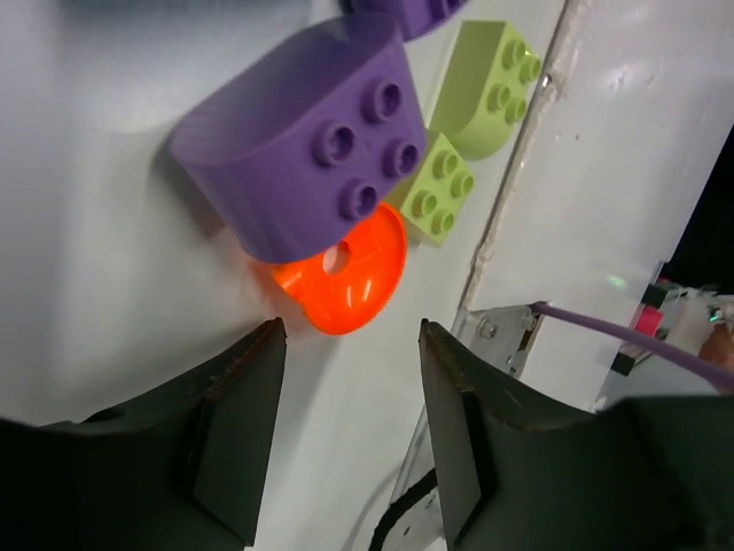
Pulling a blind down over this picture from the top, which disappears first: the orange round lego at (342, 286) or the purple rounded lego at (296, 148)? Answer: the purple rounded lego
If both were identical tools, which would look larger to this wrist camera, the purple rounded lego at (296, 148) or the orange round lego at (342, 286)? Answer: the purple rounded lego
